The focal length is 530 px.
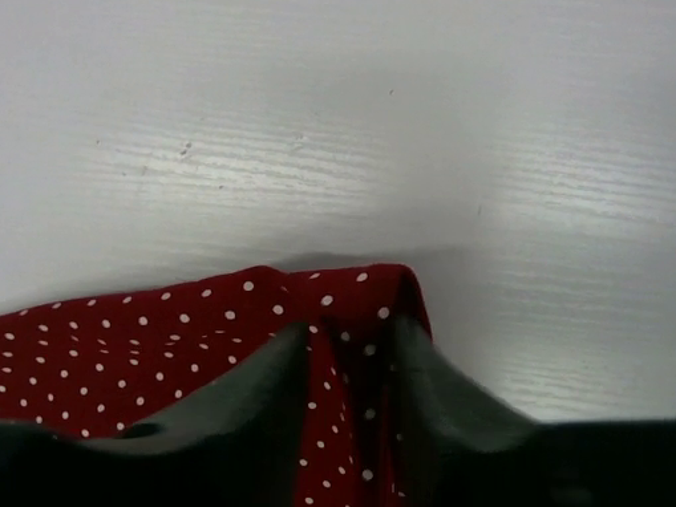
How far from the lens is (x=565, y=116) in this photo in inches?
6.63

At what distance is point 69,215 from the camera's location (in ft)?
0.69

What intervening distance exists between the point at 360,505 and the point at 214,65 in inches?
6.37

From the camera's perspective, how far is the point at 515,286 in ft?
0.59

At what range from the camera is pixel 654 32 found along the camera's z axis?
0.16m

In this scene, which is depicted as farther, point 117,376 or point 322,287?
point 117,376

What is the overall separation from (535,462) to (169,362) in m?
0.18

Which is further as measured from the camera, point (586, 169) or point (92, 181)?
point (92, 181)

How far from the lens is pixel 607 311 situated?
0.17 meters

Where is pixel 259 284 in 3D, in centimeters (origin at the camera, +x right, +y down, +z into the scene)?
(-2.7, 1.1, 18.1)

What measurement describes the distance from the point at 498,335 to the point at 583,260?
39 mm

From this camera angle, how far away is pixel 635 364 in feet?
0.57

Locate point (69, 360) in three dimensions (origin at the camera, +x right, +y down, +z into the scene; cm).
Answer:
(-10.2, 4.1, 20.4)

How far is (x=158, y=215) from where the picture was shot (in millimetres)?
201

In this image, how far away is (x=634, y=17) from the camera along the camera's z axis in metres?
0.16

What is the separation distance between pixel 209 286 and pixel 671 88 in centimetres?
16.6

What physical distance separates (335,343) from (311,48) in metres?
0.10

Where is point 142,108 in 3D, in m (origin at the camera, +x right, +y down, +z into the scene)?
(-0.071, -0.053, 0.196)

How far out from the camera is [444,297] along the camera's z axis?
0.18 metres

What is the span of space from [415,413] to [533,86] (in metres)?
0.13
